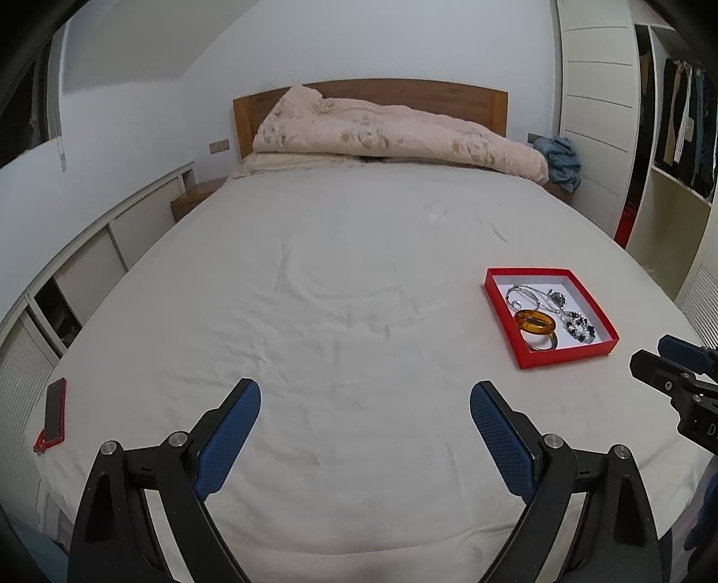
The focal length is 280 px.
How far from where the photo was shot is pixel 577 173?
1.290 m

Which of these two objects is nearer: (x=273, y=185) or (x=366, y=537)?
(x=366, y=537)

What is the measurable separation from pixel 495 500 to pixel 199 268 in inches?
28.45

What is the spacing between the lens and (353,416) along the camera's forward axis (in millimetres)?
311

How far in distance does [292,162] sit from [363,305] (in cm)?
116.9

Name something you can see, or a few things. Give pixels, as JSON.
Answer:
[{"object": "wardrobe", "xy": [673, 135]}, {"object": "red-cased phone", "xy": [55, 415]}]

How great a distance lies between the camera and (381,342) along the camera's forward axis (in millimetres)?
398

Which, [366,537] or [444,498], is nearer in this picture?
[366,537]

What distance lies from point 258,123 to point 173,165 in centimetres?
65.6

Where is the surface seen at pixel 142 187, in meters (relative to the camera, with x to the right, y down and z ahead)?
(-1.302, -0.696, 1.116)

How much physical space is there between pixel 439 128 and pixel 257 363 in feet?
4.700

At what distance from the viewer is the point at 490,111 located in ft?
4.512

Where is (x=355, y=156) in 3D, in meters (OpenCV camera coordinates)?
(-0.050, -0.771, 1.284)

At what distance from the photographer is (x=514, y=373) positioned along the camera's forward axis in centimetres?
34.0

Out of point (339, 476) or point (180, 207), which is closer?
point (339, 476)

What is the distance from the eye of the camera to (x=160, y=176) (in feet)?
4.163

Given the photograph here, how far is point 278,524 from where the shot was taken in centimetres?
20.8

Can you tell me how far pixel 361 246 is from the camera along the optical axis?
24.12 inches
